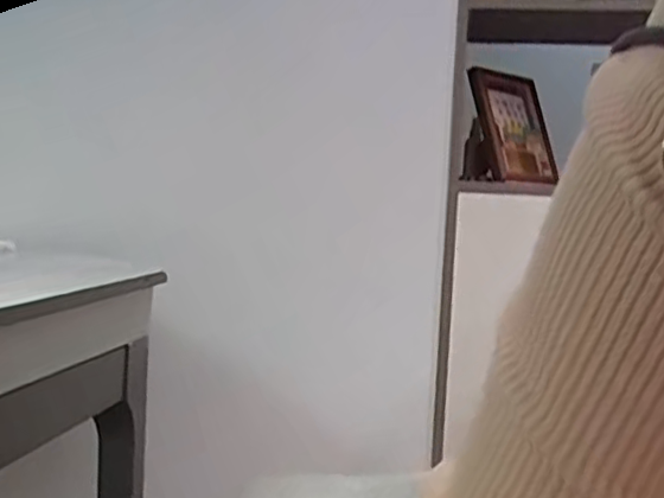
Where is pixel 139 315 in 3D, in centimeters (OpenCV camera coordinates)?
(-26.4, 9.2, 101.3)

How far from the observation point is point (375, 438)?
166.2cm

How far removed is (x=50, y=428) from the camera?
86.5cm

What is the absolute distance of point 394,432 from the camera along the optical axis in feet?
5.484

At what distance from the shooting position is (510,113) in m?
1.347

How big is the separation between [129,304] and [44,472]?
225mm

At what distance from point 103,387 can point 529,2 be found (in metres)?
0.920

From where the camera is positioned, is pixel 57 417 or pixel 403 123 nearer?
pixel 57 417

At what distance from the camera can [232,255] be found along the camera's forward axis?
1172mm

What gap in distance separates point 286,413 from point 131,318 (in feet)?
2.006

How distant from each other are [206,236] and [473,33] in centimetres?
57.0

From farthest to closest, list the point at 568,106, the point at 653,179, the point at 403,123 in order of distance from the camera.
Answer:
1. the point at 568,106
2. the point at 403,123
3. the point at 653,179

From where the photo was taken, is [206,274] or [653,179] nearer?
[653,179]

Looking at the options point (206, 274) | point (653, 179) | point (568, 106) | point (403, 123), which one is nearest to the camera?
point (653, 179)

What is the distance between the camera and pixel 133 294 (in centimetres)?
96.9

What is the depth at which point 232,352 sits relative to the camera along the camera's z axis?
135.2cm

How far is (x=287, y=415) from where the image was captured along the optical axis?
5.005 ft

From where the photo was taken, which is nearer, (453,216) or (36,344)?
(36,344)

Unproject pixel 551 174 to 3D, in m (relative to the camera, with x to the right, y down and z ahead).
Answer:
(0.402, -0.135, 1.345)

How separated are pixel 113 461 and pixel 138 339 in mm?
251

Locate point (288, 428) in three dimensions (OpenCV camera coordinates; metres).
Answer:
(-0.090, 0.374, 1.543)

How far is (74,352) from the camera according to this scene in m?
0.875

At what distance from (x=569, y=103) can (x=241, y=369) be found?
2.667ft
